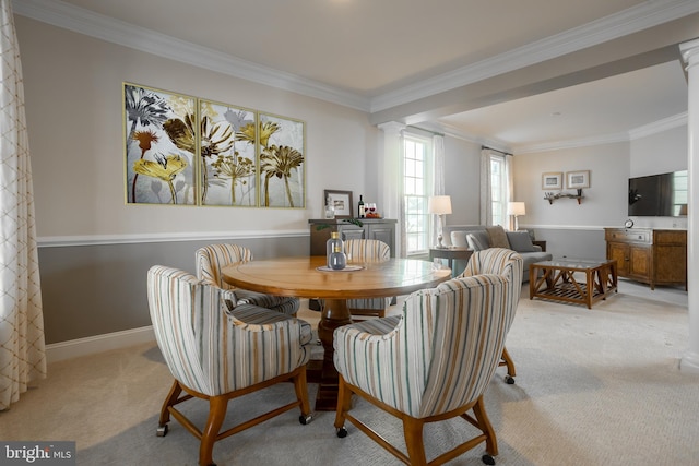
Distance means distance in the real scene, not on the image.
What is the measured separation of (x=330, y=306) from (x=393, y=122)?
3.16 m

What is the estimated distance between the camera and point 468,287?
1.24 meters

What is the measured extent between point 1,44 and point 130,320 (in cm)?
211

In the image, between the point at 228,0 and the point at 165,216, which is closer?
the point at 228,0

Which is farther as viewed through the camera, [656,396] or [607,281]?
[607,281]

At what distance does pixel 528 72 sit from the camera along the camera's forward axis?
338cm

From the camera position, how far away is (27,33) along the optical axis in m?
2.60

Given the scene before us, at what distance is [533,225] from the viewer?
7863 mm

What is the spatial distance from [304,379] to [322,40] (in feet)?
9.24

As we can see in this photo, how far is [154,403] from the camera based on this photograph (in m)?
2.11

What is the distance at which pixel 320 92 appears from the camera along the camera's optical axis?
4277 mm

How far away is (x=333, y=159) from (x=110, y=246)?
2.53m

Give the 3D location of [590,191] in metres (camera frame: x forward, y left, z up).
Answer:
(7.09, -4.74, 0.82)

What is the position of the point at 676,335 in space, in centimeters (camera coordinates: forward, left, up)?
(327, -297, -93)

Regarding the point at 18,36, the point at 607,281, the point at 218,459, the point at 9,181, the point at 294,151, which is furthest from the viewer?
the point at 607,281

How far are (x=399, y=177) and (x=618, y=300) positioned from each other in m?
3.27

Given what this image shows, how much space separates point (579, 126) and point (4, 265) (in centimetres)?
751

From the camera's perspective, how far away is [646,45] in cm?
274

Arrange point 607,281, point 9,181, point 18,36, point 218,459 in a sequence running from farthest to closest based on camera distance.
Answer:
point 607,281 → point 18,36 → point 9,181 → point 218,459

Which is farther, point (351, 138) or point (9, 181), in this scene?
point (351, 138)

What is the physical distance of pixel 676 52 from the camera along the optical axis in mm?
2736

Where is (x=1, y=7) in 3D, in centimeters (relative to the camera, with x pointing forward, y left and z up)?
(213, 206, 134)

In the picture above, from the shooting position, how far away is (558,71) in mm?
3186
